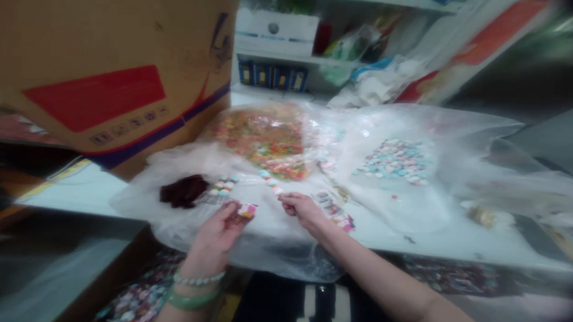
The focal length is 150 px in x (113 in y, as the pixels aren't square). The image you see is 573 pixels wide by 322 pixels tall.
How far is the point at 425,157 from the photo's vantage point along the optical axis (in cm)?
65.9

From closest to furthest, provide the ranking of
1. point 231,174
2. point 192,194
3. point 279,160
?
point 192,194, point 231,174, point 279,160

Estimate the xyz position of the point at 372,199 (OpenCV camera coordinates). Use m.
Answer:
(0.296, 0.175, 0.518)

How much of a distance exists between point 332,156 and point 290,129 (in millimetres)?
262

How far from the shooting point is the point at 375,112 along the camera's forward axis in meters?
0.641

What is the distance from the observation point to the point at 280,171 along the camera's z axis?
1.727ft

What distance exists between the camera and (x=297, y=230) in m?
0.357

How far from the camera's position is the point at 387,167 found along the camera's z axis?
0.654 meters

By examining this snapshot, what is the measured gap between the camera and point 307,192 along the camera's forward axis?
0.491 metres

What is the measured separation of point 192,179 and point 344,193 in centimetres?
49.3

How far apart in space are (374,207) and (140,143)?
725 mm

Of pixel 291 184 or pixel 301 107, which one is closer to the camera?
pixel 291 184

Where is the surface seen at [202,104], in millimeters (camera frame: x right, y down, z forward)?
(-317, -278, 545)

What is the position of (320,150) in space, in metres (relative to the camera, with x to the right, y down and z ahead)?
(0.133, -0.053, 0.598)

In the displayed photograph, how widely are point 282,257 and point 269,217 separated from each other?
117 millimetres

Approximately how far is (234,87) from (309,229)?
1.394 metres

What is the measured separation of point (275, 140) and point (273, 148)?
8.5cm

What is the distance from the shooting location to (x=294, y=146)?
647mm

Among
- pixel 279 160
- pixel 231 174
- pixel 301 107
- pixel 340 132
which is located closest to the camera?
pixel 231 174

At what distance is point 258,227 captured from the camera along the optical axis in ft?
1.174

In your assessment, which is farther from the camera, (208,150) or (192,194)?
(208,150)

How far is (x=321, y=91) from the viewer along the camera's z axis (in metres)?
1.229
